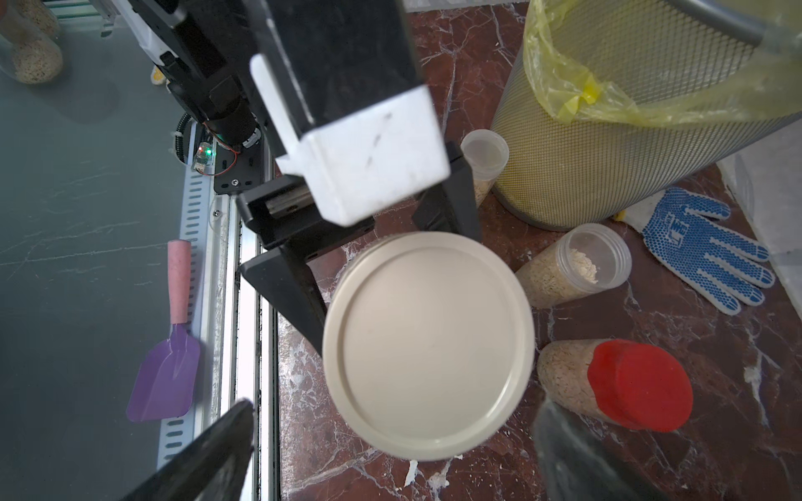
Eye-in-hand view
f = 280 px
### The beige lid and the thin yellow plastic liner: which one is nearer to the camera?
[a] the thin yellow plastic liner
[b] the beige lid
b

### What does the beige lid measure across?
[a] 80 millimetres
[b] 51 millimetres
a

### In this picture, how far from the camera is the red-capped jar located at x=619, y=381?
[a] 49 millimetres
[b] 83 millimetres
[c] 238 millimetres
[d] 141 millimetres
c

